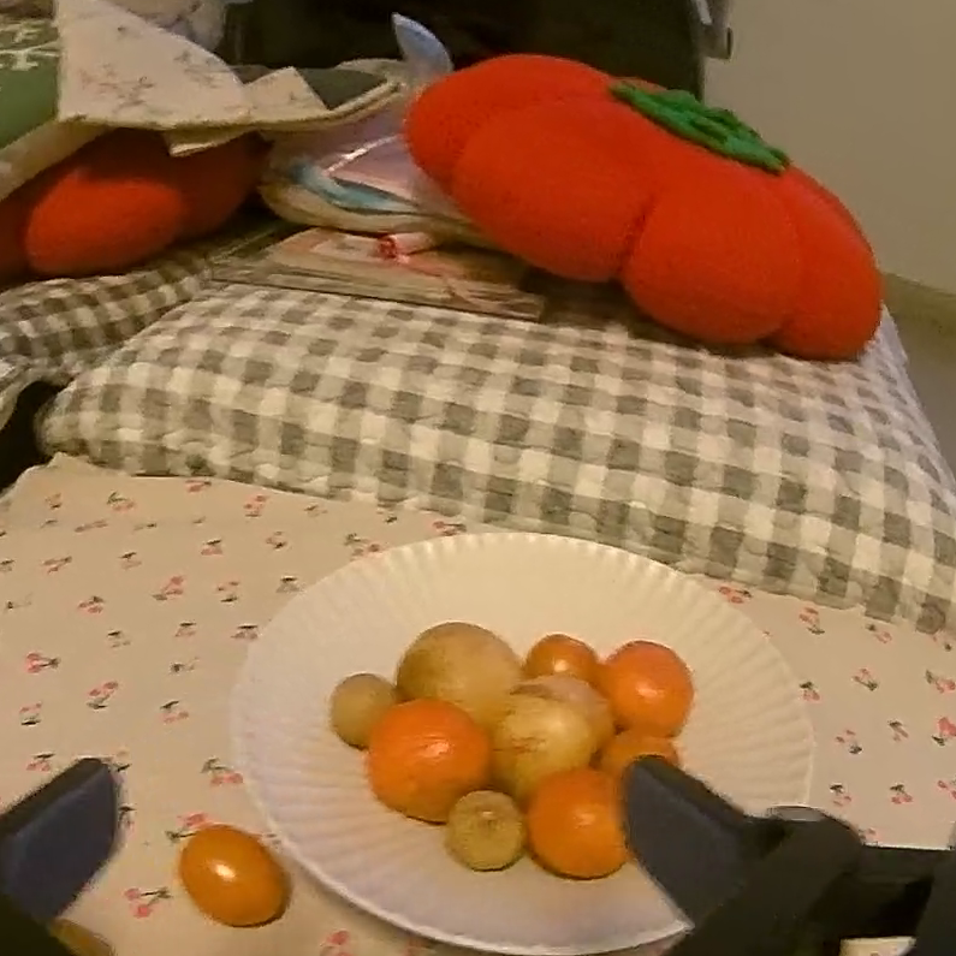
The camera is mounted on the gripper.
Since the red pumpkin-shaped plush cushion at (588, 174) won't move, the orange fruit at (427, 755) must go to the right in the image to meet it.
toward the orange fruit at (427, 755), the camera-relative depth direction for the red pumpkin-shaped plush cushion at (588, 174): closer
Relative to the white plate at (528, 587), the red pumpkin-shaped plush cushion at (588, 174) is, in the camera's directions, 61 millimetres to the right, 240 millimetres up and 104 millimetres forward.
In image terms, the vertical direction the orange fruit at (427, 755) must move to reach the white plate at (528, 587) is up.
